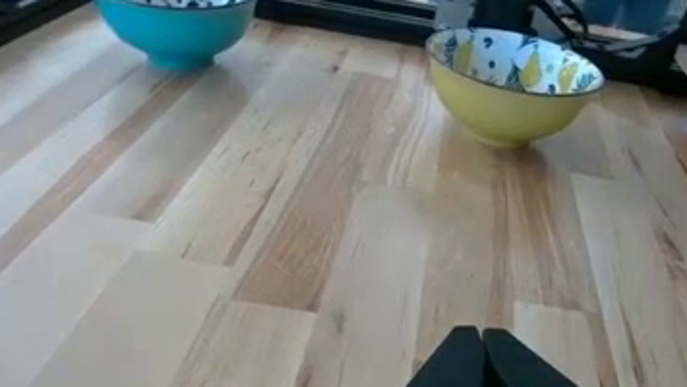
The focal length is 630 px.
From the look of it, the spot at pixel 37,31 is 20.4 inches from the camera.
The segment joining the spot at pixel 37,31 and the spot at pixel 455,120 has a length of 12.7 inches.
Between the spot at pixel 542,237 and the spot at pixel 148,124, the one that lies farther from the camera is the spot at pixel 148,124.
Taking depth into account, the spot at pixel 397,122 and the spot at pixel 148,124 are 6.3 inches apart.
